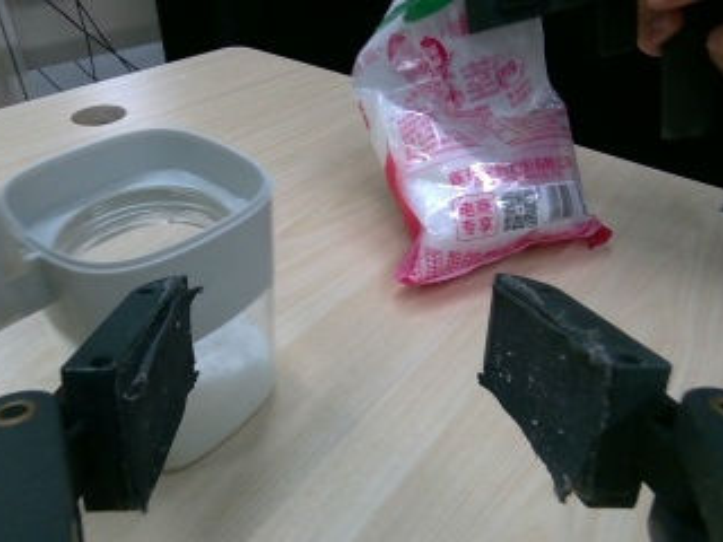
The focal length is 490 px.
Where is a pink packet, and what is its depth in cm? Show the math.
Position in the image: (459, 105)
Edge pixels: (376, 150), (563, 107)
Apparent size = sqrt((563 - 376)^2 + (150 - 107)^2) = 192 px
Physical size ≈ 11.6 cm
Depth = focal length * physical size / apparent size = 490 * 11.6 / 192 = 29.6 cm
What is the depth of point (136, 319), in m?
0.081
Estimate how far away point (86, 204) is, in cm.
17.3
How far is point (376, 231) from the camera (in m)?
0.319
